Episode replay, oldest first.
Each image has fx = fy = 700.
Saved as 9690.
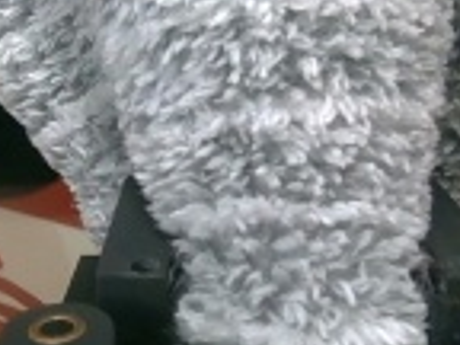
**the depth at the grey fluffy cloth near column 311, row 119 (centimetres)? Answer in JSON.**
{"result_cm": 7.7}

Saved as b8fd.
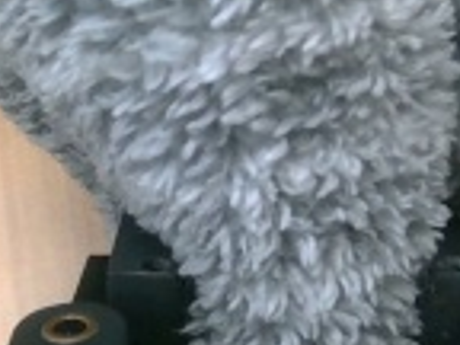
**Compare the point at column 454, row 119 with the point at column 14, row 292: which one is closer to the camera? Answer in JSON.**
{"result": "point at column 454, row 119"}

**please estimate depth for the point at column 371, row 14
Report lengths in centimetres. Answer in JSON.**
{"result_cm": 7.1}

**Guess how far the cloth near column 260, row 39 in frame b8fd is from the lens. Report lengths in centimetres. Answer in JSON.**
{"result_cm": 7.2}

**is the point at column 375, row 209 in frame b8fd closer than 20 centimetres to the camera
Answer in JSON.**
{"result": true}

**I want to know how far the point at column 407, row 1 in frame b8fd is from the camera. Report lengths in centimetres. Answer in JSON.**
{"result_cm": 7.2}

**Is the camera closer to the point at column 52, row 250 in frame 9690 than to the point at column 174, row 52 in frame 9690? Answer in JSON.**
{"result": false}

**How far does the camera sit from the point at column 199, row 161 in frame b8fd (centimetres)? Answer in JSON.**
{"result_cm": 7.7}

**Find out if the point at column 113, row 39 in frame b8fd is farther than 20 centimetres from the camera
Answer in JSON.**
{"result": false}

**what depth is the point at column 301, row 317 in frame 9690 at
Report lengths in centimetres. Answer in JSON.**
{"result_cm": 7.7}

